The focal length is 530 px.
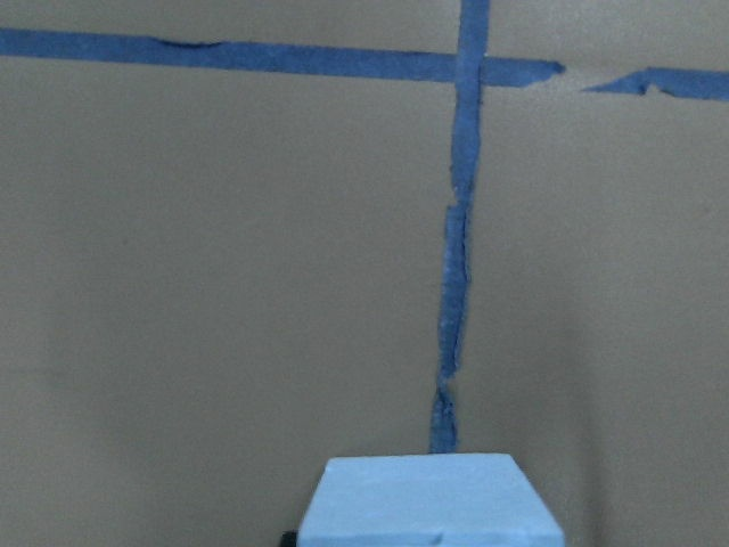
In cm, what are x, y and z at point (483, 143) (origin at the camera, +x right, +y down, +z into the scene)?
(4.1, -4.4, 18.2)

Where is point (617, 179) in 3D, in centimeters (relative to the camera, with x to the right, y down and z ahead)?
(8.6, -3.2, 18.0)

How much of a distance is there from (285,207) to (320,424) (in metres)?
0.075

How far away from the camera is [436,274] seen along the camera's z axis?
180mm

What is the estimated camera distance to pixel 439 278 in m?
0.180

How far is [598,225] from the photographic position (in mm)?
180

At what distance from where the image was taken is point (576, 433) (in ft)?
0.579

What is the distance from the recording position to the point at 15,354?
181 mm

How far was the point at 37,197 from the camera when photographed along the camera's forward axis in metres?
0.183

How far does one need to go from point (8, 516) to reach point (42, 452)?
25 mm

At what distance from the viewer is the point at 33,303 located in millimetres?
182

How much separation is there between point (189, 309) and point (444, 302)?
0.287 feet

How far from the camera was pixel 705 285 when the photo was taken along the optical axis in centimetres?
17.8

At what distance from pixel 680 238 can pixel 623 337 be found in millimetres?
39

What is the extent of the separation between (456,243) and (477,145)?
3.5cm

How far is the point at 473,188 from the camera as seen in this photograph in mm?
181

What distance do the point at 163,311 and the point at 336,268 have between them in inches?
2.41

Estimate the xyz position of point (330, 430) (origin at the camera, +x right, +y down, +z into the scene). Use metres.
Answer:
(-0.012, 0.054, 0.178)
